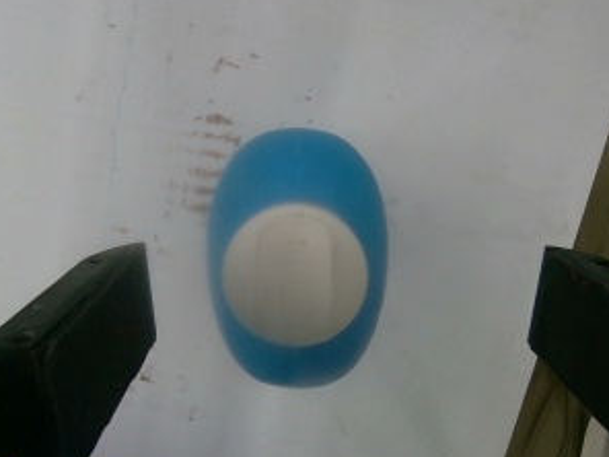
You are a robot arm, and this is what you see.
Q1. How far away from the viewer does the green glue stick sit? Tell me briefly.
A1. I can't see the green glue stick here.

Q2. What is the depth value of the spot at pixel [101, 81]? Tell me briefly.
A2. About 267 mm.

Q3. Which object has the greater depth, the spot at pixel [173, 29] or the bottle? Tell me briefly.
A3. It would be the spot at pixel [173, 29].

